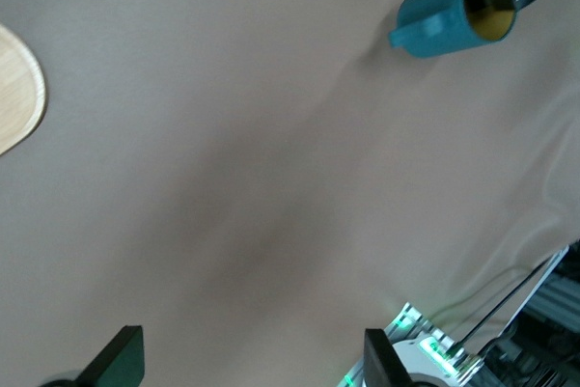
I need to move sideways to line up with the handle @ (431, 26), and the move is 0.193 m right.
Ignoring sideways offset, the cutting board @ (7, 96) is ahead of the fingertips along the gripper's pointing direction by 0.221 m.
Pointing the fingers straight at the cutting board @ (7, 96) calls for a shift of 0.263 m left and 0.140 m up.
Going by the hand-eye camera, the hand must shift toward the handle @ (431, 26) up.
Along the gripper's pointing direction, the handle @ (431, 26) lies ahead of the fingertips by 0.304 m.
